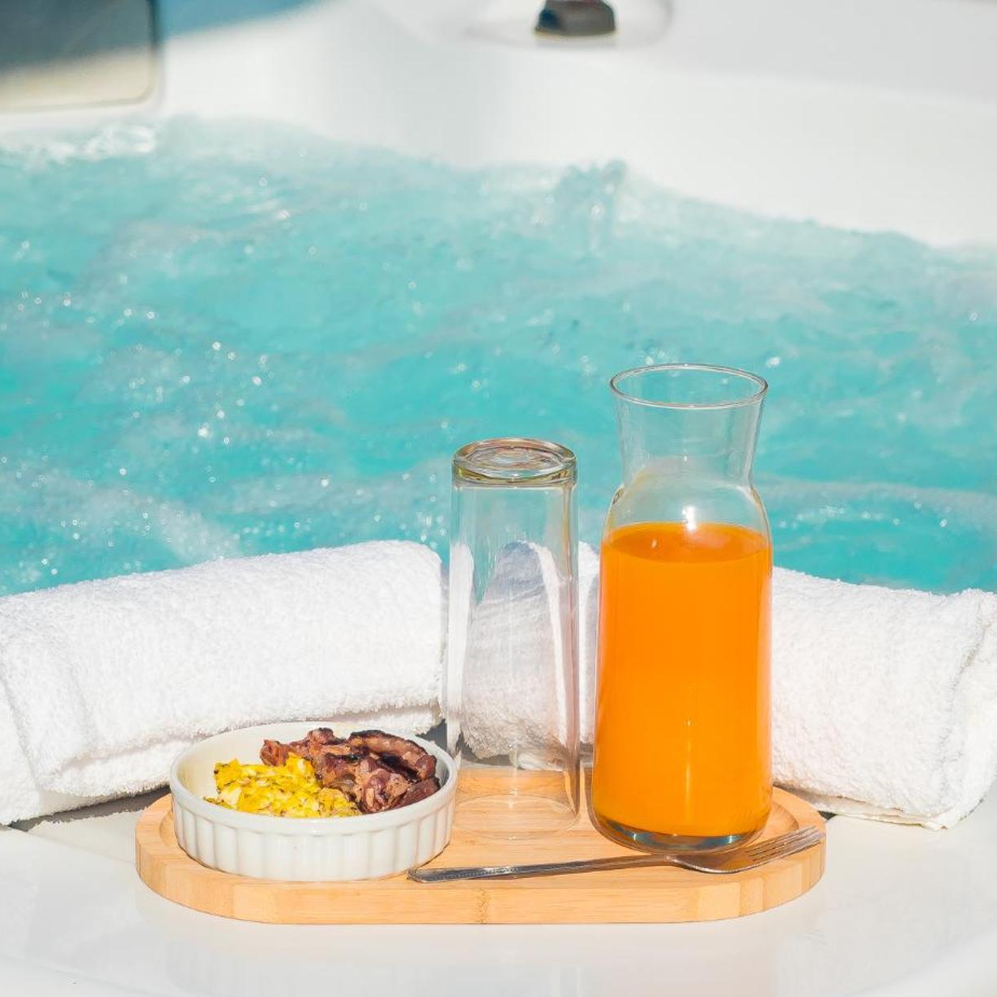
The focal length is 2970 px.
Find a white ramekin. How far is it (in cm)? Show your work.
Pixel: (302, 836)
Endpoints: (176, 803), (445, 839)
Size in the image = √((445 − 176)² + (839 − 803)²) = 271 px
Physical size ≈ 12.4 cm
Depth = focal length × physical size ÷ size in the image = 2970 × 12.4 ÷ 271 = 135.9 cm
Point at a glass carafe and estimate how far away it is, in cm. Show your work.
Pixel: (684, 614)
Endpoints: (679, 847), (689, 366)
Size in the image = √((689 − 679)² + (847 − 366)²) = 481 px
Physical size ≈ 22.4 cm
Depth = focal length × physical size ÷ size in the image = 2970 × 22.4 ÷ 481 = 138.3 cm
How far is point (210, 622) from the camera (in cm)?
145.5
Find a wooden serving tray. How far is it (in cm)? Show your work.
Pixel: (487, 897)
Endpoints: (142, 878), (817, 878)
Size in the image = 817 − 142 = 675 px
Physical size ≈ 30.9 cm
Depth = focal length × physical size ÷ size in the image = 2970 × 30.9 ÷ 675 = 136.0 cm
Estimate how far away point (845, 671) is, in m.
1.43
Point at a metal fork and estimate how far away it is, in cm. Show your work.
Pixel: (624, 862)
Endpoints: (407, 875), (819, 842)
Size in the image = √((819 − 407)² + (875 − 842)²) = 413 px
Physical size ≈ 19.2 cm
Depth = focal length × physical size ÷ size in the image = 2970 × 19.2 ÷ 413 = 138.1 cm
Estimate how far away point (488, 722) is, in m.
1.44
